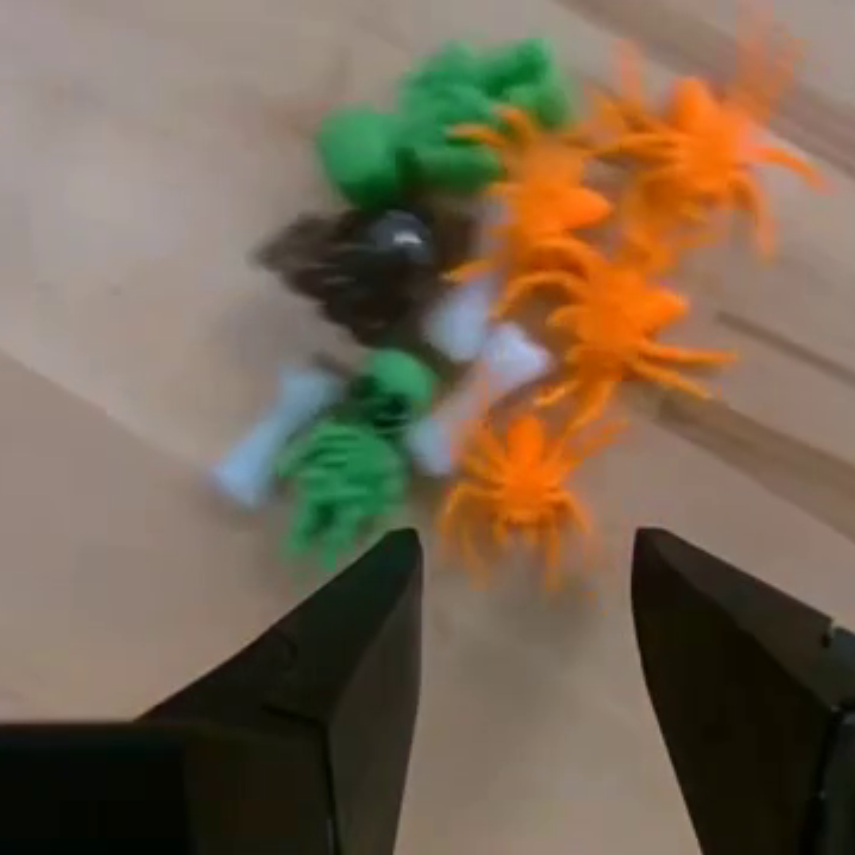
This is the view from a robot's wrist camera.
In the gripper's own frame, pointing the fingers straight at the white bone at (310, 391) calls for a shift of 3.3 centimetres to the left and 2.1 centimetres up.
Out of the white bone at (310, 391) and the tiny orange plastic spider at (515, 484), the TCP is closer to the tiny orange plastic spider.
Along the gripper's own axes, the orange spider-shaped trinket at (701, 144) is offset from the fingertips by 2.1 centimetres to the right, 5.5 centimetres up and 1.5 centimetres forward.
